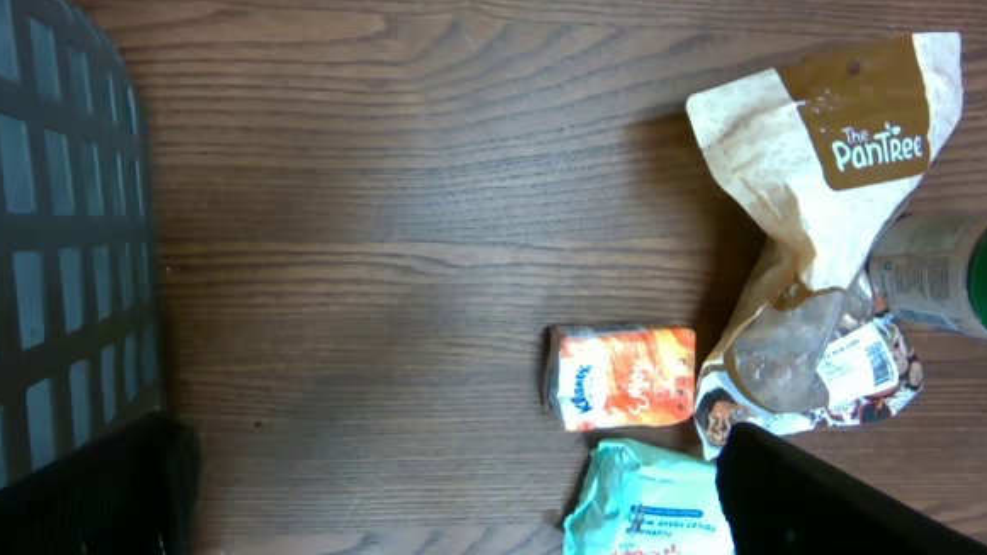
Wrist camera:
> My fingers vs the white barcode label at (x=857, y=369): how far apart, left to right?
22.4 centimeters to the right
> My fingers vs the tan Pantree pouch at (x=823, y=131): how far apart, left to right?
16.7 centimeters to the right
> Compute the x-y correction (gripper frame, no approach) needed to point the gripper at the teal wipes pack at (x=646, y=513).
10.4 centimeters to the right and 18.4 centimeters down
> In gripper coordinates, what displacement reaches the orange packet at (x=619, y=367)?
8.7 centimeters to the right, 11.0 centimeters down and 16.3 centimeters forward
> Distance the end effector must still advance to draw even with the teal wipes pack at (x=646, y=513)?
around 13.2 centimeters
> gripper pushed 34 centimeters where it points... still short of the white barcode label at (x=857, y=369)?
nope
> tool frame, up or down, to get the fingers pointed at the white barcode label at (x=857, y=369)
down
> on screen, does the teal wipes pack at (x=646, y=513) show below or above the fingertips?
below
